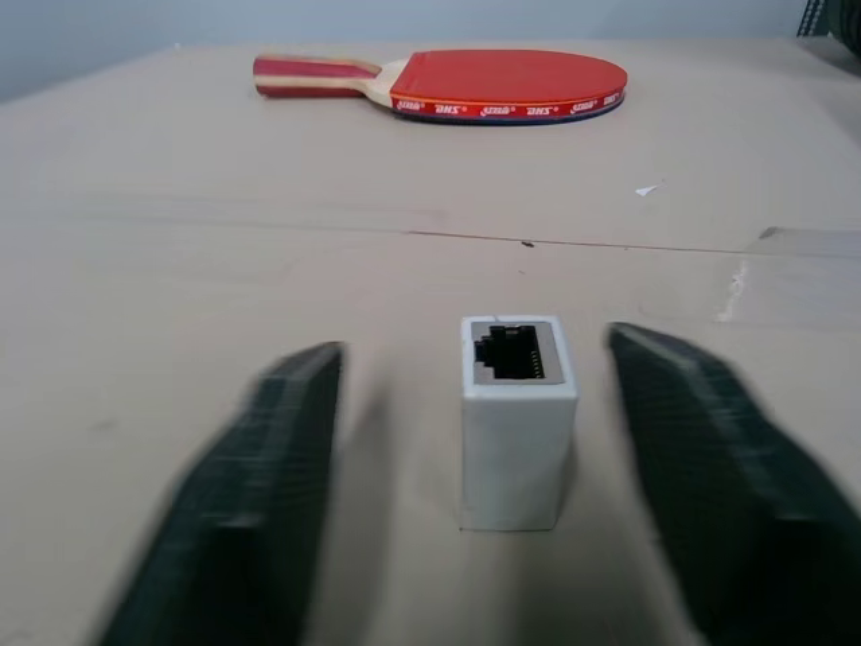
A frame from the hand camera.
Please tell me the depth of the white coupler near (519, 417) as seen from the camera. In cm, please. The range from the camera to the white coupler near (519, 417) is 8cm.
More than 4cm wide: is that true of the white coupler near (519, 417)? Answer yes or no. no
